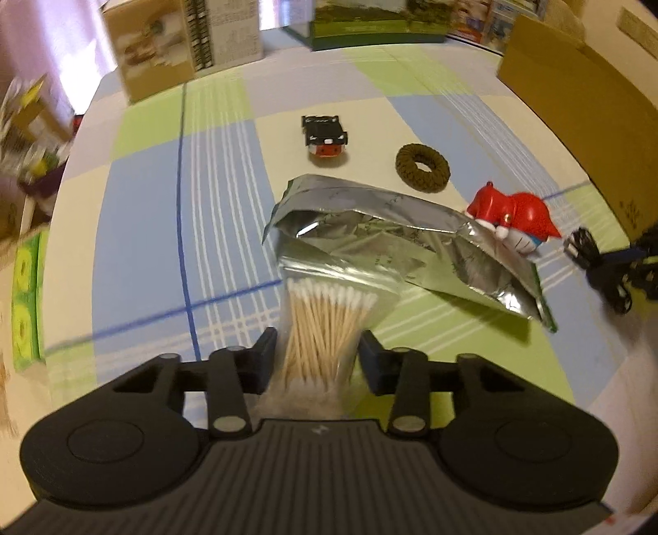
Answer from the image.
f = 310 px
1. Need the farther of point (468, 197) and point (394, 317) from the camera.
Point (468, 197)
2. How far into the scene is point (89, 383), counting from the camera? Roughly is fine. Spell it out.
Six inches
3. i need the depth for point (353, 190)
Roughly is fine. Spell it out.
Six inches
